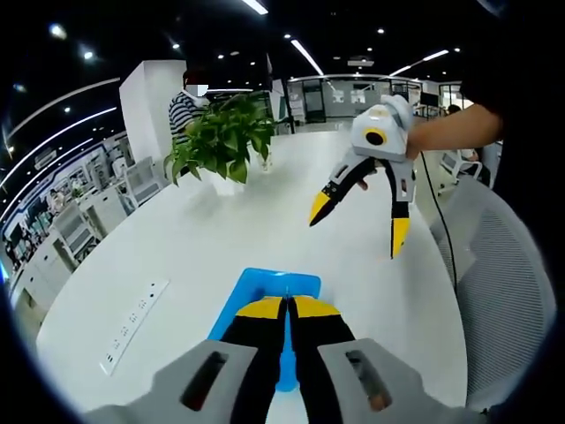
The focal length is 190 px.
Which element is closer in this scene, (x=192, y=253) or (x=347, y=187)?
(x=347, y=187)

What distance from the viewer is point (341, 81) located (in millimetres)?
4790

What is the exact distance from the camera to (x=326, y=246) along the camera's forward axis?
14.70 inches

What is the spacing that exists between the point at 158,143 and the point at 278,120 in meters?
2.021

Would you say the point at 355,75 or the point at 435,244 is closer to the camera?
the point at 435,244

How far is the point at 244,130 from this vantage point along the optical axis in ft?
1.707

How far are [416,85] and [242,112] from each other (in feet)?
21.381

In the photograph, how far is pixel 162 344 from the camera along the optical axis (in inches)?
8.17

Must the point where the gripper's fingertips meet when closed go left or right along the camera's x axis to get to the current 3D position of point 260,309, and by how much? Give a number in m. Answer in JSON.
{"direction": "left", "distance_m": 0.017}

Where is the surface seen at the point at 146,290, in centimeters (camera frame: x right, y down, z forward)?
(-32.3, 17.8, 31.1)

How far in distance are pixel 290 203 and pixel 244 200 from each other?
0.555 ft

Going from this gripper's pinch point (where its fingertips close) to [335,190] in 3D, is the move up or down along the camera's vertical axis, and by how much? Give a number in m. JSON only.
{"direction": "up", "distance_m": 0.090}

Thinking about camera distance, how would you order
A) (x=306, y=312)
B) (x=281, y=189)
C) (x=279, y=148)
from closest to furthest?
1. (x=306, y=312)
2. (x=281, y=189)
3. (x=279, y=148)

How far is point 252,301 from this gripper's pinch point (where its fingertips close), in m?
0.197

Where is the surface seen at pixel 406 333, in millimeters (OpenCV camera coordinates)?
(173, 174, 185)

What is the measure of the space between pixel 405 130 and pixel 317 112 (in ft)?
21.040

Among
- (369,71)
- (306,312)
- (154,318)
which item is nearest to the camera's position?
(306,312)

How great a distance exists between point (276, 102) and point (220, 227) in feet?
5.490

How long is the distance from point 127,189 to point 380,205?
252.2cm

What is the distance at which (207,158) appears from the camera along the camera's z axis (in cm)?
50.1

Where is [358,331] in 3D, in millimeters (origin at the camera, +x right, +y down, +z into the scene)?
(103, 169, 212)

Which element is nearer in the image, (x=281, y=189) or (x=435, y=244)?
(x=435, y=244)

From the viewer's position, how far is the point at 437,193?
1822mm

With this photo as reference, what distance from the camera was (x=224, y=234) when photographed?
46.2 centimetres

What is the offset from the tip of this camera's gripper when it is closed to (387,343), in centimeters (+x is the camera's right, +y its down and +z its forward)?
(13.8, 12.3, 6.8)

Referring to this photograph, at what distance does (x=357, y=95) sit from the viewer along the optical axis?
16.101ft

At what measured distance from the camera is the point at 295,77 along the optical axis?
496.1cm
